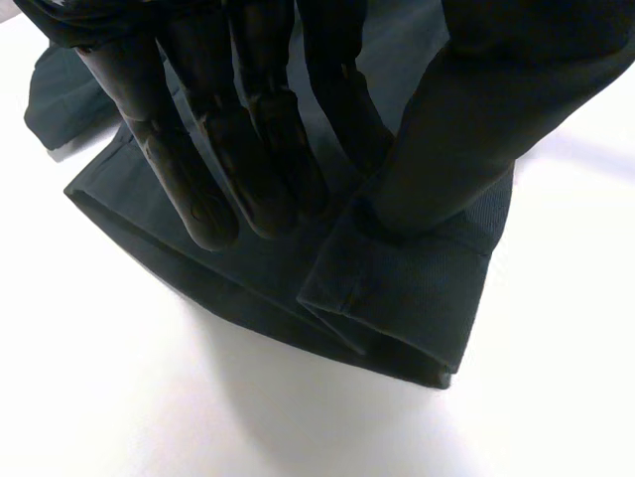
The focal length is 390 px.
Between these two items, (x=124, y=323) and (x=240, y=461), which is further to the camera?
(x=124, y=323)

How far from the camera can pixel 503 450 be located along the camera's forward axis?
0.18 metres

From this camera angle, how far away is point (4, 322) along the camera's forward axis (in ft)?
0.84

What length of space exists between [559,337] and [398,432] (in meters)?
0.10

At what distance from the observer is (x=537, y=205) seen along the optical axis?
0.788 feet

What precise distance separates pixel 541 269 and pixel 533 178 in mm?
63

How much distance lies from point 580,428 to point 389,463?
0.09 metres

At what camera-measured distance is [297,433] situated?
0.20 metres

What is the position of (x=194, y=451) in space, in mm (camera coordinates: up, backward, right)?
(-110, -203, -65)

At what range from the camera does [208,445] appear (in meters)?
0.20

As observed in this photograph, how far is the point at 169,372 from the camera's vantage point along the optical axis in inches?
8.89

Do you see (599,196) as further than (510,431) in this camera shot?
Yes

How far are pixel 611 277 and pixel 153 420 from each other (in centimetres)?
26.7

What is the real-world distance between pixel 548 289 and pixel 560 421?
68 millimetres

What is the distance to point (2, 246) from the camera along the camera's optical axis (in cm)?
28.5

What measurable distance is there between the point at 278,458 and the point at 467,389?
103mm

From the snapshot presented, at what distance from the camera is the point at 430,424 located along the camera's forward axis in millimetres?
193

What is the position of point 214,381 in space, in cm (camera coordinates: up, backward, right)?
(-7.9, -22.0, -5.9)

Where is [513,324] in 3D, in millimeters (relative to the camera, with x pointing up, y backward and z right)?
(-45, -210, 106)

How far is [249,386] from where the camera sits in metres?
0.22
